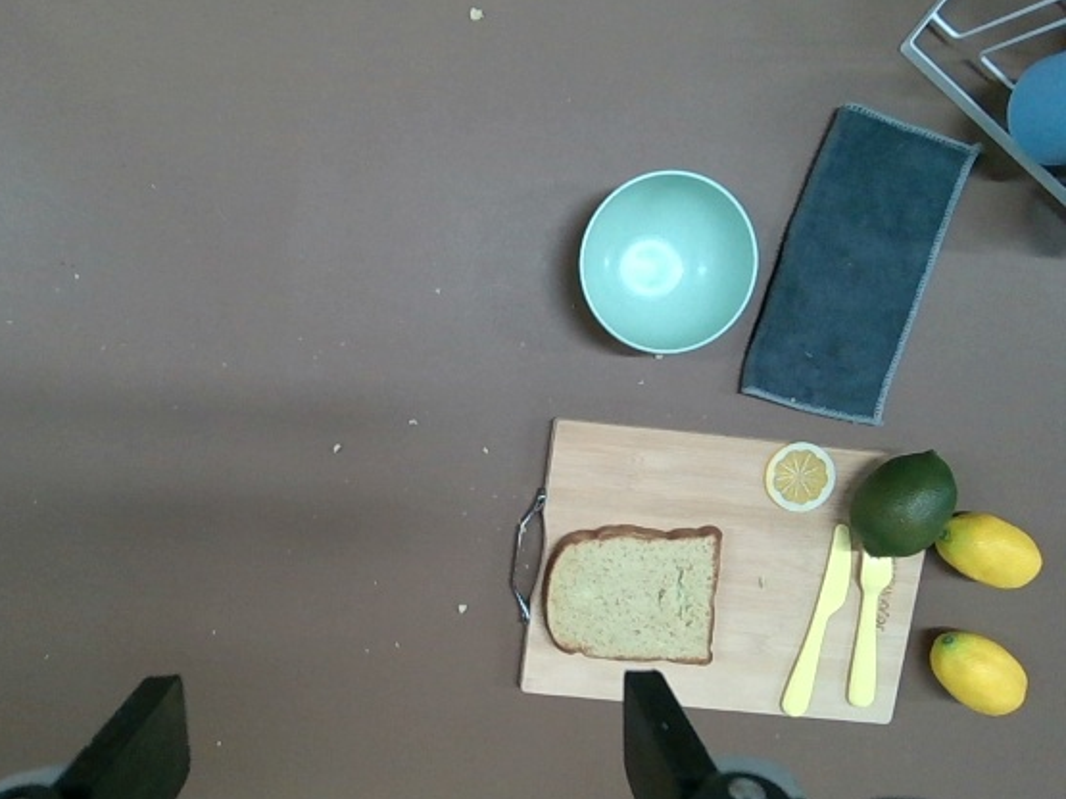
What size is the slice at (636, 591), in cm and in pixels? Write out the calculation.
Actual size: about 13.7 cm
Opposite edges: (546, 586), (713, 596)
Apparent size = sqrt((713 - 546)^2 + (596 - 586)^2) = 167 px
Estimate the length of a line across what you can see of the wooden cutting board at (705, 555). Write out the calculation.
Actual size: about 23.1 cm
Opposite edges: (690, 704), (717, 437)
Apparent size = sqrt((717 - 690)^2 + (704 - 437)^2) = 268 px
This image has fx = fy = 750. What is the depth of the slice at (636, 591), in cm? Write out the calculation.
Distance from the camera = focal length * actual size / apparent size = 750 * 13.7 / 167 = 61.5 cm
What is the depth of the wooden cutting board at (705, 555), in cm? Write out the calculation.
Distance from the camera = focal length * actual size / apparent size = 750 * 23.1 / 268 = 64.6 cm
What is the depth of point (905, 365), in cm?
61.0
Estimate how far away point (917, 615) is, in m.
0.639
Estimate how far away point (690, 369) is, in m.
0.606
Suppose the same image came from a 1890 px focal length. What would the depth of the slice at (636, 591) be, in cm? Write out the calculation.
Distance from the camera = focal length * actual size / apparent size = 1890 * 13.7 / 167 = 155.0 cm
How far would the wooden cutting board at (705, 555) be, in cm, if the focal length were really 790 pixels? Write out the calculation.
Distance from the camera = focal length * actual size / apparent size = 790 * 23.1 / 268 = 68.1 cm
